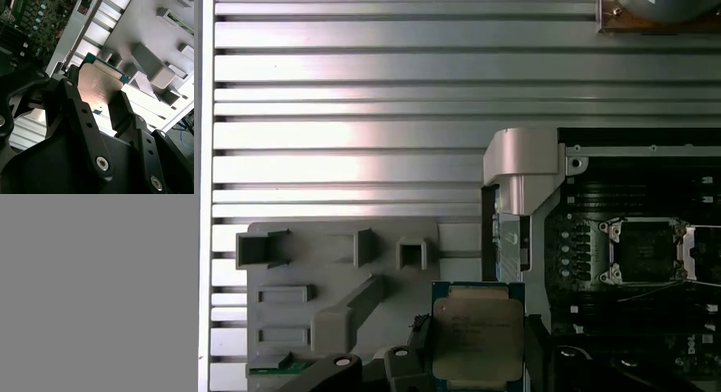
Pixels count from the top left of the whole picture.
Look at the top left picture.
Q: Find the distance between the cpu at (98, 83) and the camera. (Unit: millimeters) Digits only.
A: 145
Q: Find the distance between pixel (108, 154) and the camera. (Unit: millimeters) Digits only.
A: 68
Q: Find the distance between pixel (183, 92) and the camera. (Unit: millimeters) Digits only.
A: 421
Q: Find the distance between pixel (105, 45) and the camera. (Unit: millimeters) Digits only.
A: 344
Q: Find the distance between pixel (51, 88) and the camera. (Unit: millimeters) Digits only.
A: 106
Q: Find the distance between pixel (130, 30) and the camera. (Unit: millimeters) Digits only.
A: 329
